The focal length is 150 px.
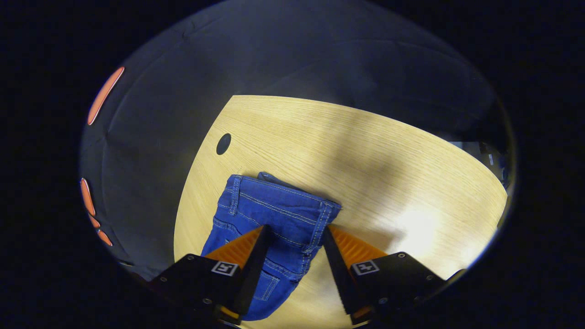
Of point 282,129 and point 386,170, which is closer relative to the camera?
point 386,170

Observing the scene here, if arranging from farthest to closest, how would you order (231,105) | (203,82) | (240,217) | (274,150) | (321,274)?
(231,105)
(203,82)
(274,150)
(240,217)
(321,274)

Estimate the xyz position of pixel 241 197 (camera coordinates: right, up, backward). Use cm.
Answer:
(-6.5, -4.1, -17.1)

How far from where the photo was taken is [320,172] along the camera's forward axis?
159 mm

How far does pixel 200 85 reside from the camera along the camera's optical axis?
0.833ft

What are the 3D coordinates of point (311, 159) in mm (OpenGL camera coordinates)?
(21, 12, -171)

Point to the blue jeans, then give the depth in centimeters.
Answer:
(269, 219), 14.9 centimeters

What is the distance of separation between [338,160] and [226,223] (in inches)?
6.76

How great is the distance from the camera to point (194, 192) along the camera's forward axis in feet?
1.018

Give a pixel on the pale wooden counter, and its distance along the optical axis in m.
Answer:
[365,151], 0.139 m

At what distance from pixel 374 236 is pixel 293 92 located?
46.9 centimetres

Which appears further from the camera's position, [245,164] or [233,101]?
[233,101]

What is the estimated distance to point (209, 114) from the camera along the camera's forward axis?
329mm

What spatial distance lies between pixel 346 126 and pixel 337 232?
132 mm

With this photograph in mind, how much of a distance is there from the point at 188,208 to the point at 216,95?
361 millimetres

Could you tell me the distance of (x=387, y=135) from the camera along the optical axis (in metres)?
0.129

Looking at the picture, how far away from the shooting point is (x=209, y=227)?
235 mm

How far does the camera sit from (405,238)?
3.58 inches

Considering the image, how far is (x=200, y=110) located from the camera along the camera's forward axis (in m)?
0.300
